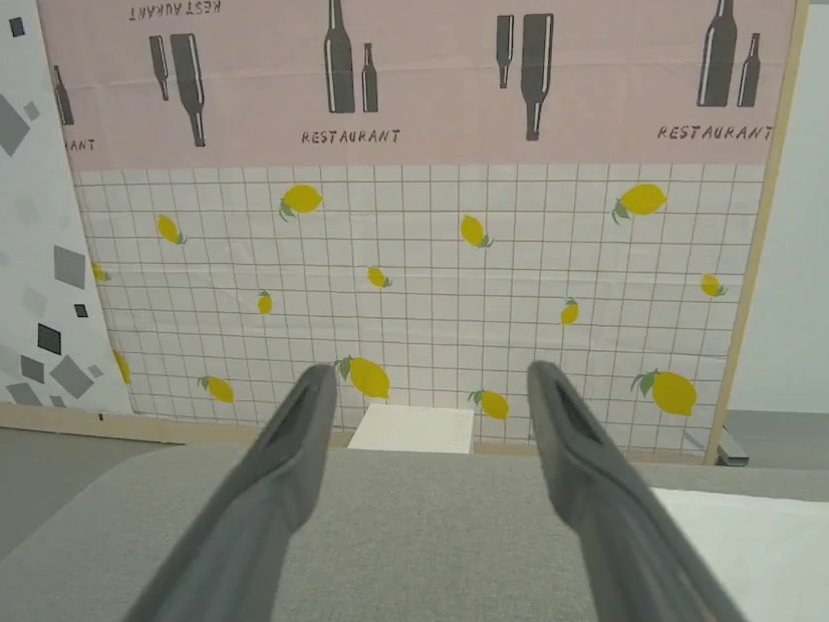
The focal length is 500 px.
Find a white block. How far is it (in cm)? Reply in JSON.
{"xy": [396, 427], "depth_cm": 96.5}
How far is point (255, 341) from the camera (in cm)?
104.1
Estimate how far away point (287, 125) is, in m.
0.860
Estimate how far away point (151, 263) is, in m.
1.006
